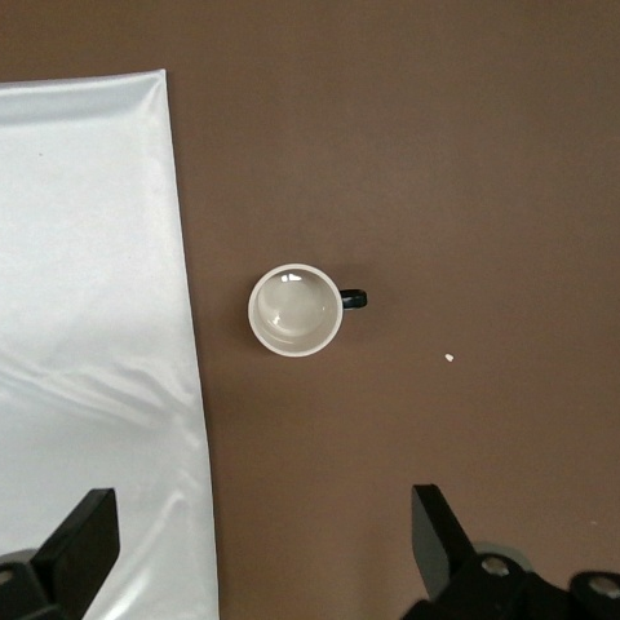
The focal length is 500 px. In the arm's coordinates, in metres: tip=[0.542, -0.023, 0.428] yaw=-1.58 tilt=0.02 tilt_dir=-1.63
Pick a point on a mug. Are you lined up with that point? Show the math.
Mug: pixel (297, 306)
Spot straight below the gripper: (280, 320)
Gap right in the picture: about 0.021 m
Gap up in the picture: about 0.016 m
Picture right, in the arm's axes = (cos(yaw), sin(yaw)) = (cos(-1.58), sin(-1.58)) = (-0.009, -1.000)
Picture up, in the arm's axes = (-sin(yaw), cos(yaw)) = (1.000, -0.009)
Move = gap right * picture right + gap up * picture up = 0.021 * (-0.009, -1.000) + 0.016 * (1.000, -0.009) = (0.016, -0.021) m
Target = tip + move = (0.542, -0.023) + (0.016, -0.021) = (0.558, -0.044) m
Distance to move = sqrt(0.016^2 + (-0.021)^2) = 0.026 m
Lined up (within 0.02 m)? 0.026 >= 0.02, so no
